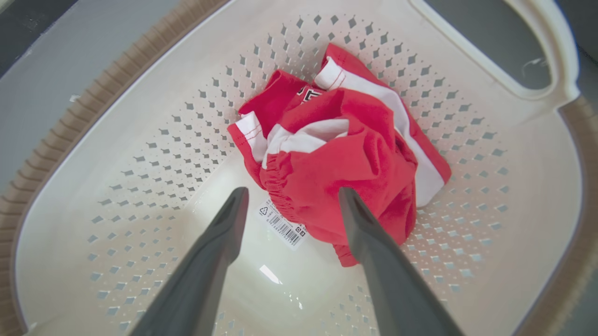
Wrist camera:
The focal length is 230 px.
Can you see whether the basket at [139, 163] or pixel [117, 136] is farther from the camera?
basket at [139, 163]

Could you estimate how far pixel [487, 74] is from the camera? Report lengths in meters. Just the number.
0.12

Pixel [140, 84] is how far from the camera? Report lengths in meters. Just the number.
0.13

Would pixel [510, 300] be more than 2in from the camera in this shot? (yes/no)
Yes

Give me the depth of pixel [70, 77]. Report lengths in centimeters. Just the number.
27

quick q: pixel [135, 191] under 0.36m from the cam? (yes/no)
Yes

